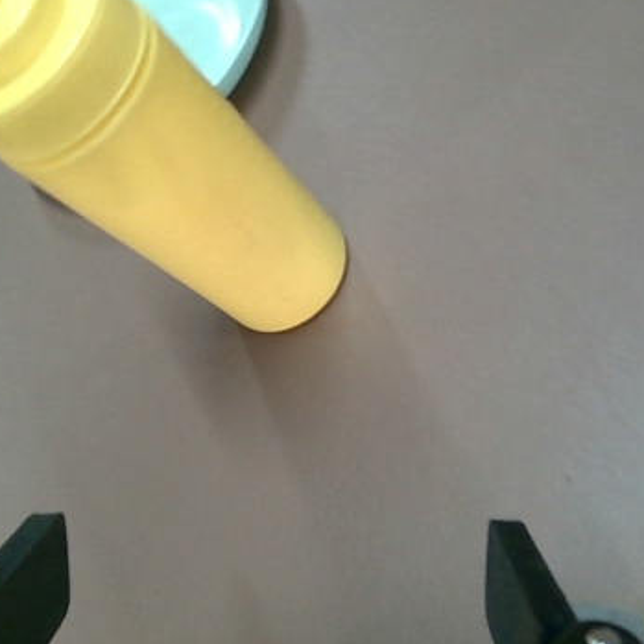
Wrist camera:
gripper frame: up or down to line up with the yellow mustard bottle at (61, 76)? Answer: The gripper should go up.
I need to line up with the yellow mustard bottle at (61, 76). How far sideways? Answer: It comes to 5.8 centimeters left.
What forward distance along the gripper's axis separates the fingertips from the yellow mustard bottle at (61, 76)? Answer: Close to 3.2 centimeters.
